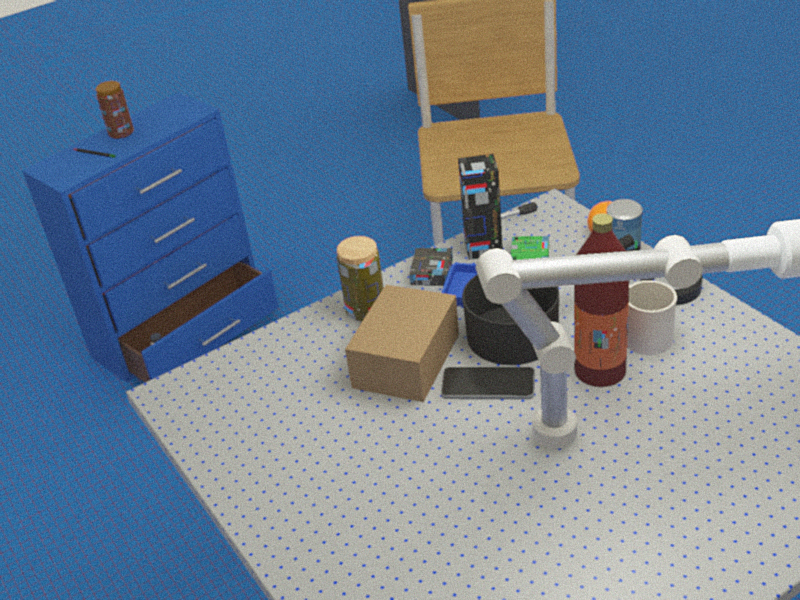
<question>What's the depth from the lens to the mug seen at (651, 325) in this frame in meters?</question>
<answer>1.81</answer>
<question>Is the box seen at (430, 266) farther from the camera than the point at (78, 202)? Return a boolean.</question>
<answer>False</answer>
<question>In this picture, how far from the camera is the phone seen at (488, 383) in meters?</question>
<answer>1.82</answer>
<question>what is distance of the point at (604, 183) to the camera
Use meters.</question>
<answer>3.78</answer>
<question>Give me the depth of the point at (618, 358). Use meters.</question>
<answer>1.77</answer>
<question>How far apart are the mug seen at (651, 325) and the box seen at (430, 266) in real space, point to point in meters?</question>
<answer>0.47</answer>
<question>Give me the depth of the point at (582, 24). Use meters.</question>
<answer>4.84</answer>
